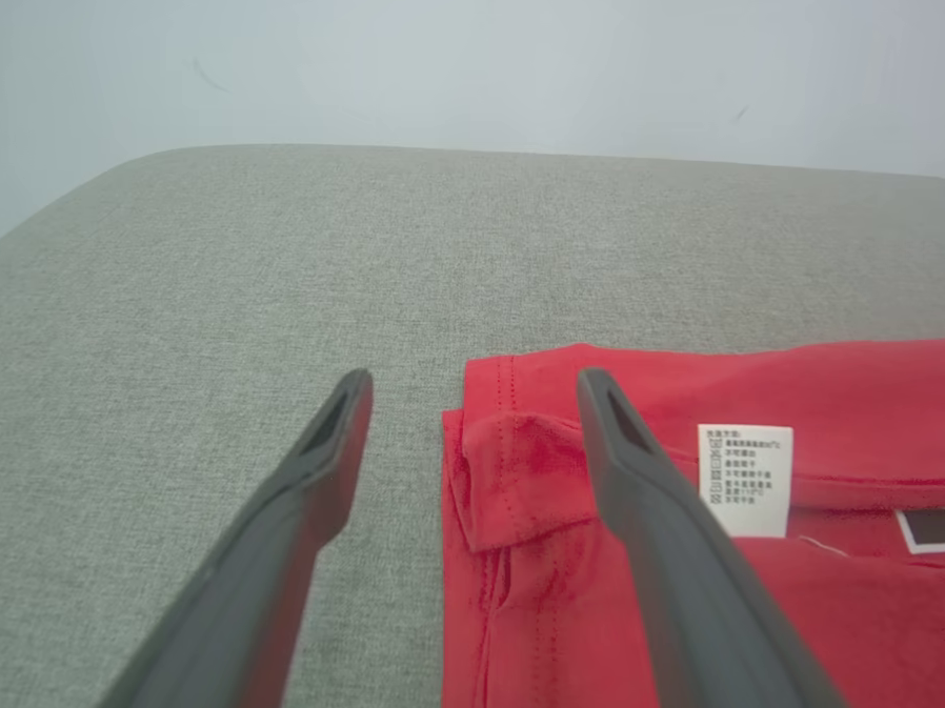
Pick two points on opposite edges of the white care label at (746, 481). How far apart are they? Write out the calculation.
Actual size ≈ 3.2 cm
Edge pixels: (746, 425), (746, 535)
Size in the image = 535 - 425 = 110 px
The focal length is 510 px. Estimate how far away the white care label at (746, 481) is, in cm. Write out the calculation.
Depth = focal length * actual size / size in the image = 510 * 3.2 / 110 = 14.8 cm
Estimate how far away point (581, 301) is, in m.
0.24
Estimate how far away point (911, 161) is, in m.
0.56
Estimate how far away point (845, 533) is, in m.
0.15
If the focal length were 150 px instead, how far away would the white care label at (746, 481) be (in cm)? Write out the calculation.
Depth = focal length * actual size / size in the image = 150 * 3.2 / 110 = 4.4 cm
